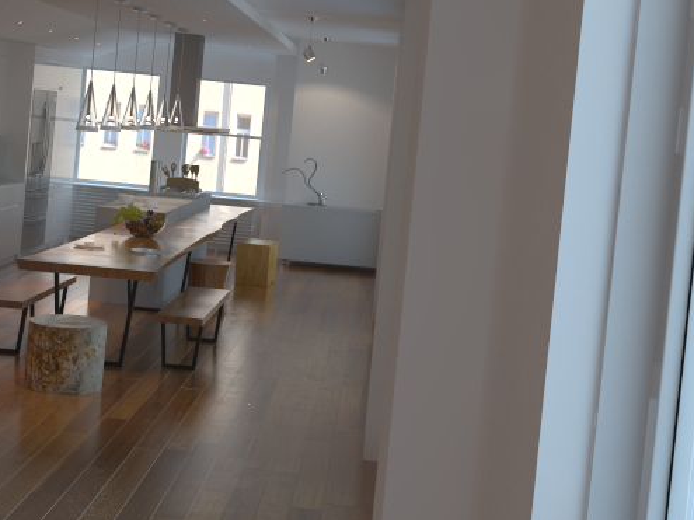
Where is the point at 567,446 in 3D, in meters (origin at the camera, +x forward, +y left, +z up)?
(1.19, -0.21, -0.18)

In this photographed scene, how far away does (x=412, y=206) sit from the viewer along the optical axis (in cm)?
179

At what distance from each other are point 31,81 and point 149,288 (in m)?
3.38

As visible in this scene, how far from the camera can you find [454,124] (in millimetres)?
1776

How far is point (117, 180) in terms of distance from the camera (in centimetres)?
1587

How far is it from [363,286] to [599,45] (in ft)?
40.9

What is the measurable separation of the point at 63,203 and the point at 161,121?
3.95 meters

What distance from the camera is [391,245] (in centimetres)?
654

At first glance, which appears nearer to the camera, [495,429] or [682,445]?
[682,445]

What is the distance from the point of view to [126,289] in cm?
1098

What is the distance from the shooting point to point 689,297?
3.71 feet

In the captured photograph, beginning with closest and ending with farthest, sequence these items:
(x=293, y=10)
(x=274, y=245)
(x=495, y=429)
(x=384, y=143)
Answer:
(x=495, y=429)
(x=293, y=10)
(x=274, y=245)
(x=384, y=143)

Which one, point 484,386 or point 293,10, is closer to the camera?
point 484,386

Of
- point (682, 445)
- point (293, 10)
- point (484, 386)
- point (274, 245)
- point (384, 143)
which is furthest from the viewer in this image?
point (384, 143)

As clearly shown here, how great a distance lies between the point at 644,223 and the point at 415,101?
3.52 feet

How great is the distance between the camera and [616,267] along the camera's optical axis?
1.17m

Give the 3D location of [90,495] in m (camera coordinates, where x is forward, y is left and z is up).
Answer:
(5.69, 1.14, -1.05)

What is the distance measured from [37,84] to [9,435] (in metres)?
7.49

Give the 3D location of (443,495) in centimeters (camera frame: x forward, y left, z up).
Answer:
(183, -14, -34)

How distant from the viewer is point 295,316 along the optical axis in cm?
1118

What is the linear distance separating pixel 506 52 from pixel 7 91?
12042mm

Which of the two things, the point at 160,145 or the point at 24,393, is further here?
the point at 160,145

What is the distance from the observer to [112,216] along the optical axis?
1091 centimetres
